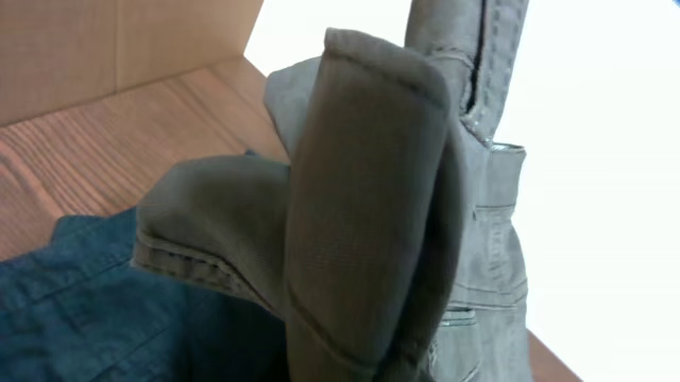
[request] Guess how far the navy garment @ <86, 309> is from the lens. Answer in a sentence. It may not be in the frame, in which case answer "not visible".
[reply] The navy garment @ <86, 309> sits 27.0 centimeters from the camera.
